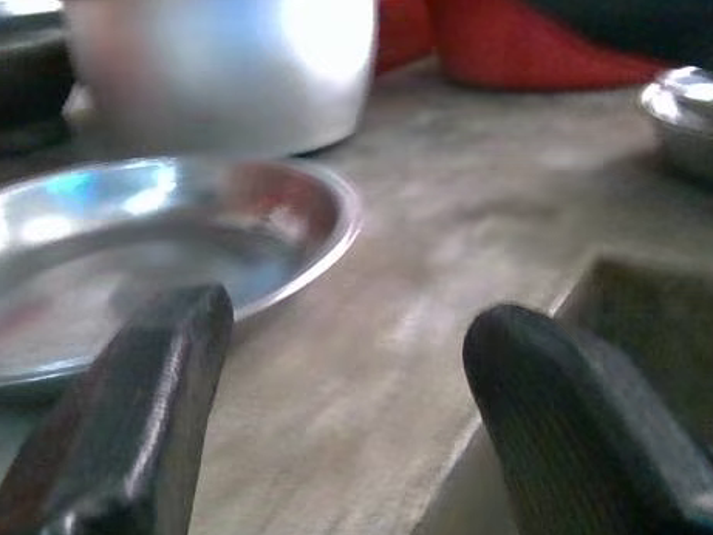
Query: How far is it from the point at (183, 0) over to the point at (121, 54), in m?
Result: Around 0.054 meters.
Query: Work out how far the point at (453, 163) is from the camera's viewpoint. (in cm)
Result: Around 38.1 centimeters.
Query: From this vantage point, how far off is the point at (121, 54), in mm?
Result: Around 352 millimeters.
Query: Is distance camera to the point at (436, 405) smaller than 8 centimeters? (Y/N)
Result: N.
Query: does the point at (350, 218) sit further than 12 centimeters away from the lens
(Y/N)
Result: Y.
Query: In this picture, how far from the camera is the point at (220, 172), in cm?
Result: Around 29.5 centimeters.
